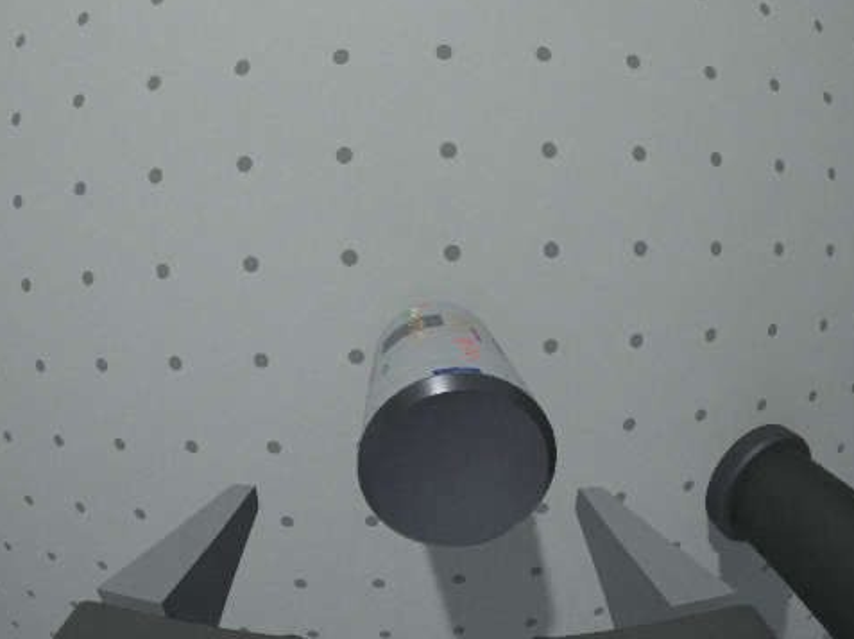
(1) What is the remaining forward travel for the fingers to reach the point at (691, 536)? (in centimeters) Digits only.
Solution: 16.2
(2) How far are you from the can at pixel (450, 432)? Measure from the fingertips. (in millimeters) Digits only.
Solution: 37
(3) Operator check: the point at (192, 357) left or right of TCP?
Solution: left
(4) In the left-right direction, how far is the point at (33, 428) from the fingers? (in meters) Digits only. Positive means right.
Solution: -0.268
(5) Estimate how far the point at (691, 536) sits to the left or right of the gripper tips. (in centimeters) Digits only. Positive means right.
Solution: 20.0
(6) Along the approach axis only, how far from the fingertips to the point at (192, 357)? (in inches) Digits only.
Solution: 6.0
